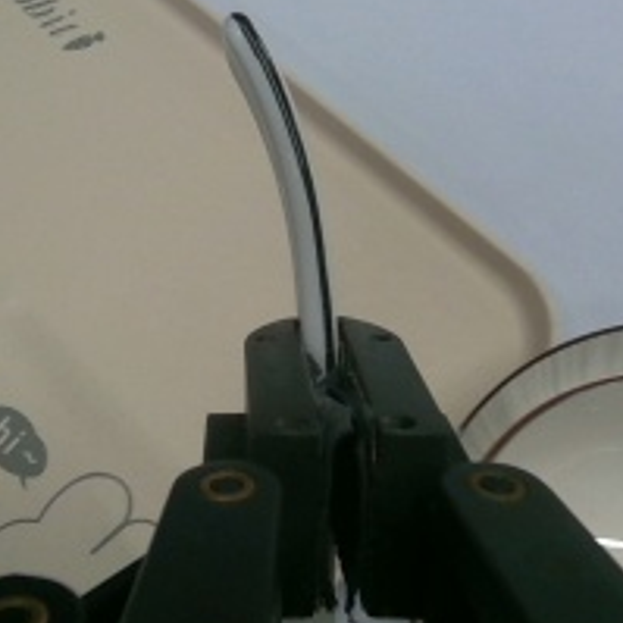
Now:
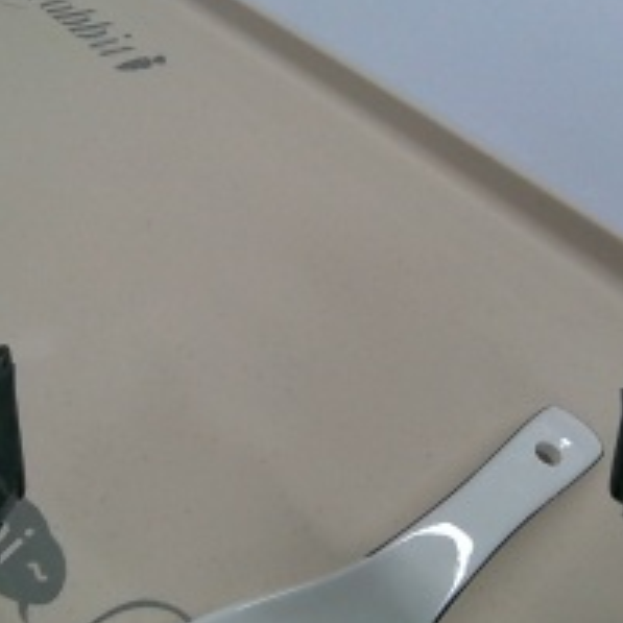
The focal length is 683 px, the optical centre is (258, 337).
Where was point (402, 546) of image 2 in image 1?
hidden
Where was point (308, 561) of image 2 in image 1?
[198, 446]
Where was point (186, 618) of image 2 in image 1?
[122, 482]
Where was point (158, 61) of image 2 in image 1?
[98, 38]
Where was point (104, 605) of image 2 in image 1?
[72, 476]
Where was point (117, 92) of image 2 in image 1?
[65, 73]
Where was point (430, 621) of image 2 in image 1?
hidden
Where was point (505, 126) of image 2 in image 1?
[384, 85]
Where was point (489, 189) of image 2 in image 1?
[356, 154]
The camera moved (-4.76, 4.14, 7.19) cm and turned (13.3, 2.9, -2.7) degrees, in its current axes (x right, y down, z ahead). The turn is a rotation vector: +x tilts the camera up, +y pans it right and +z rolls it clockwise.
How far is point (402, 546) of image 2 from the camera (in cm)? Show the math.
Match in image 1: hidden, so can't triangulate
Depth ~ 15.4 cm
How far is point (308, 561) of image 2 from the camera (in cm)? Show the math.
Match in image 1: (198, 446)
Lens distortion: small
With the camera's turn undone = (198, 446) rotated by (-13.3, -2.9, 2.7) degrees = (148, 615)
Shift in x = 148 - 308 = -160 px
Pixels from centre = 148 - 258 = -110 px
Depth = (focal length * move right - pixels from centre * move ahead) / shift = (683 * (-4.76) - (-110) * 7.19) / (-160) = (-3251.08 - (-790.9)) / (-160) = -2460.18 / (-160) = 15.4 cm
